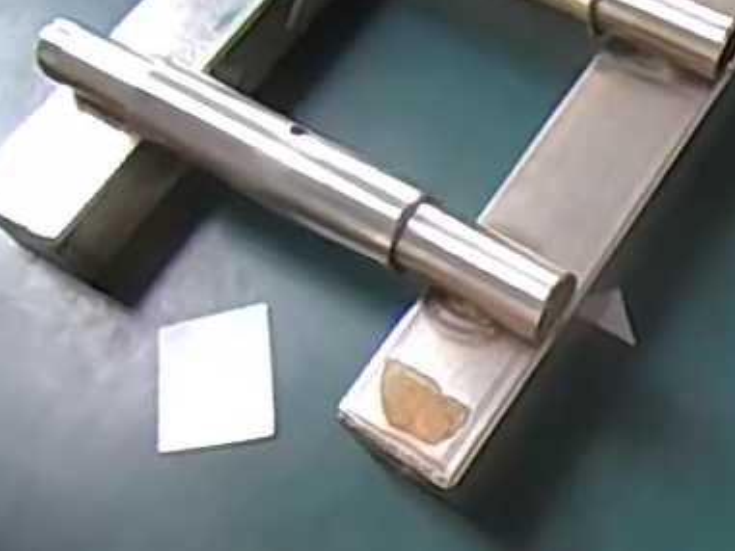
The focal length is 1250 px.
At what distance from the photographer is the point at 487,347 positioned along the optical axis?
326 millimetres

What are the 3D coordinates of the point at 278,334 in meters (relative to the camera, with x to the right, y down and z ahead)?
(-0.024, 0.016, 0.372)

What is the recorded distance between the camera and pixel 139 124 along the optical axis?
37.1cm

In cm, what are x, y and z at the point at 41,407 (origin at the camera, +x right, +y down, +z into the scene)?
(-9.0, 3.7, 38.2)

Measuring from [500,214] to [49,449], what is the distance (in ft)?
0.467

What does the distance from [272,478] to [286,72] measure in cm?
13.6

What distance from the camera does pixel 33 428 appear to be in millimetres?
380

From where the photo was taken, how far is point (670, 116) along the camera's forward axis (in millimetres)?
340

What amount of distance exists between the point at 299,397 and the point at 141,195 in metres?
0.084

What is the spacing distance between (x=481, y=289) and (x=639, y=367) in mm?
51

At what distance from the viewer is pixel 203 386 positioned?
0.367 metres

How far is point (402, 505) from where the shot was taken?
13.33 inches

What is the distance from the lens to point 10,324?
15.65 inches

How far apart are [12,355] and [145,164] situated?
0.218ft

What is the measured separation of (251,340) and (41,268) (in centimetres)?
7.5

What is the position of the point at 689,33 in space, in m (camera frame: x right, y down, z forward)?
(0.088, -0.067, 0.332)

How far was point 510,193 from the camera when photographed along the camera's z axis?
1.132 ft

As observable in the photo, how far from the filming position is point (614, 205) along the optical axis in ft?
1.092
